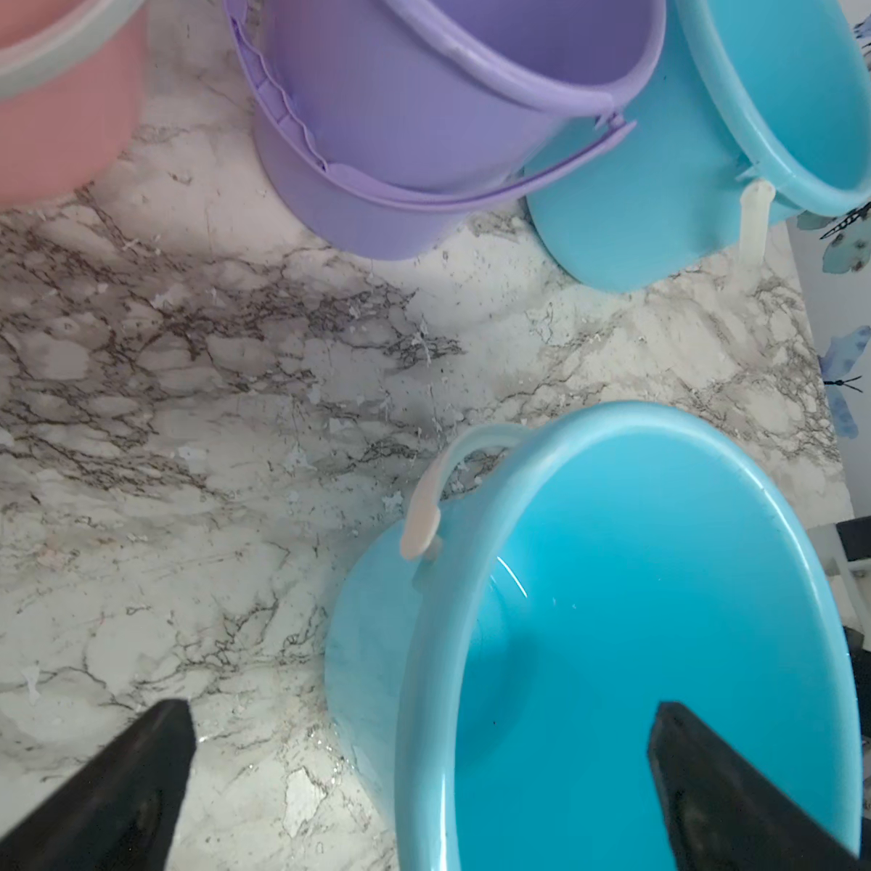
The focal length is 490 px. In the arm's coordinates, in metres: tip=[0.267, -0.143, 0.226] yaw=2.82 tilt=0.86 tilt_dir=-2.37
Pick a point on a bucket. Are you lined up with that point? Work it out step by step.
Bucket: pixel (615, 640)
Spot straight below the gripper: (242, 635)
Error right in the picture ≈ 0.189 m
Error up in the picture ≈ -0.004 m
Picture right, in the arm's axes = (cos(yaw), sin(yaw)) = (cos(2.82), sin(2.82)) = (-0.949, 0.316)
Picture up, in the arm's axes = (-sin(yaw), cos(yaw)) = (-0.316, -0.949)
Move = error right × picture right + error up × picture up = 0.189 × (-0.949, 0.316) + (-0.004) × (-0.316, -0.949) = (-0.178, 0.064) m
Target = tip + move = (0.267, -0.143) + (-0.178, 0.064) = (0.089, -0.079) m
Length of the move = √((-0.178)² + 0.064²) = 0.189 m
Lined up (within 0.02 m)? 0.189 ≥ 0.02, so no
